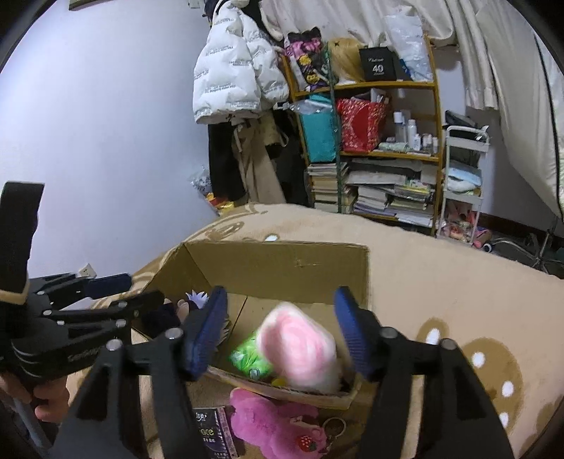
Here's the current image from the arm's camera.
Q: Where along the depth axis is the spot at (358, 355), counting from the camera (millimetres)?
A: It's roughly 75 millimetres from the lens.
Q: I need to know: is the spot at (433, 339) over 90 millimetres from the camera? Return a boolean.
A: True
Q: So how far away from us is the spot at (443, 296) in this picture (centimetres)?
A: Roughly 24.2 centimetres from the viewpoint.
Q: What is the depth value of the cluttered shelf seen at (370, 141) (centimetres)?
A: Roughly 86.9 centimetres.
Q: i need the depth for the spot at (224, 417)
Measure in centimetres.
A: Estimated at 15.8 centimetres.
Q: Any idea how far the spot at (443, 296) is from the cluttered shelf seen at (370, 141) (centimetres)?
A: I get 82.7 centimetres.
